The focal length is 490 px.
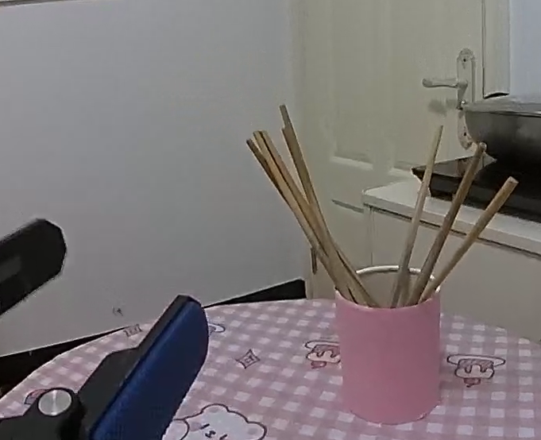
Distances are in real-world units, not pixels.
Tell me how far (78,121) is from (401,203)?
4.011ft

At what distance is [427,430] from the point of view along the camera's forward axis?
34.7cm

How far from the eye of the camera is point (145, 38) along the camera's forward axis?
1585 mm

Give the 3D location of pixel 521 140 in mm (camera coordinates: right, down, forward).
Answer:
(366, -114, 649)

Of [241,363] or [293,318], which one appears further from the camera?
[293,318]

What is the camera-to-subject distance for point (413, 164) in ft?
4.510

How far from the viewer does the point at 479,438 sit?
1.063ft

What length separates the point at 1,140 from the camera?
1.448m

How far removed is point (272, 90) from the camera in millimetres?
1835

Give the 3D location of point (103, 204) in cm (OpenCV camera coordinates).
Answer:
(-58.9, -4.0, 165.6)

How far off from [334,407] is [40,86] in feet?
4.840

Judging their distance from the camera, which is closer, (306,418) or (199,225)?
(306,418)

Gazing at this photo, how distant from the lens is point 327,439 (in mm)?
355

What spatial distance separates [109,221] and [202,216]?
353 millimetres

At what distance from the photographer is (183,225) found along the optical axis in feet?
5.934

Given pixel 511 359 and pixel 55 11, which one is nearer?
pixel 511 359

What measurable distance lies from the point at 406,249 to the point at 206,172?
4.791ft

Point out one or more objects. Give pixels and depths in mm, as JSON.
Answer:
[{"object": "pink cup", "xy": [389, 357], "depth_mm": 342}, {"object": "cream door", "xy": [396, 0], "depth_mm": 1295}]
